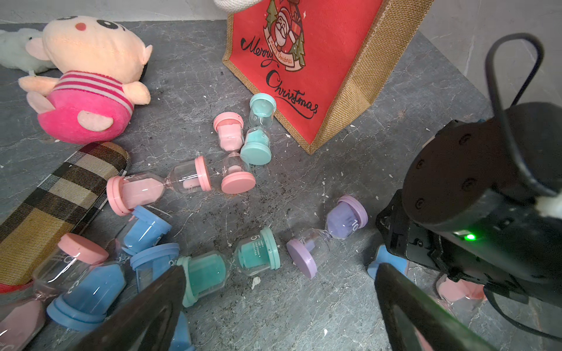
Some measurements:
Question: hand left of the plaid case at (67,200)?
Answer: No.

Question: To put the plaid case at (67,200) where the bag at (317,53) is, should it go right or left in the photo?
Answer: Right.

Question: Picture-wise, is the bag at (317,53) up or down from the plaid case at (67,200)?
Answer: Up.

